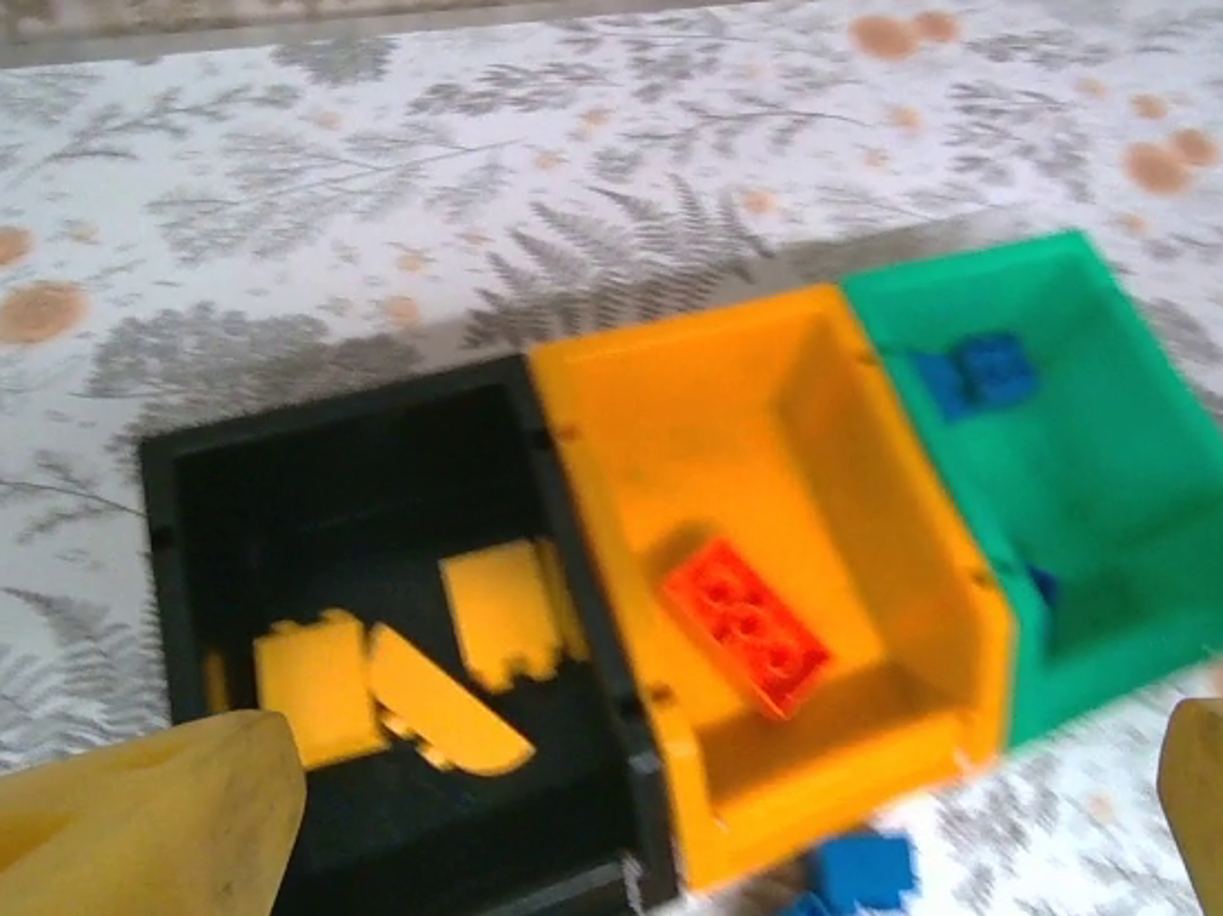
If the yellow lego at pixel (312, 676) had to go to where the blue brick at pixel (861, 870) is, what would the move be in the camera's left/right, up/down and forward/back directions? 17.7 cm to the right / 6.5 cm down / 0.6 cm forward
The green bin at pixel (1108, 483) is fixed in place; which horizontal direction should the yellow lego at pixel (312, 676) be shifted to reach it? Right
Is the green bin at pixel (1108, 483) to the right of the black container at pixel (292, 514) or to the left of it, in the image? Right
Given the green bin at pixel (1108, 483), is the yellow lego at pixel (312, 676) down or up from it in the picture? Down
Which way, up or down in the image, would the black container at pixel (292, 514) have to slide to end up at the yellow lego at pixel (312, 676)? Down
